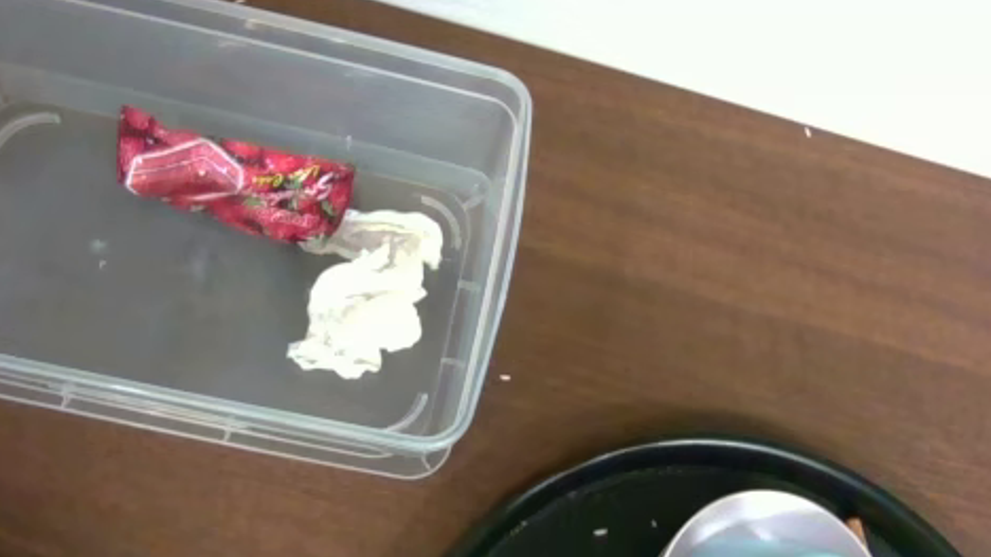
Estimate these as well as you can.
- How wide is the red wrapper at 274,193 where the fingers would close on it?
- 4.5 cm.
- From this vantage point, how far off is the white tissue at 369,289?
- 36.3 cm.
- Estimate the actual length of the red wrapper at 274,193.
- 13.4 cm.
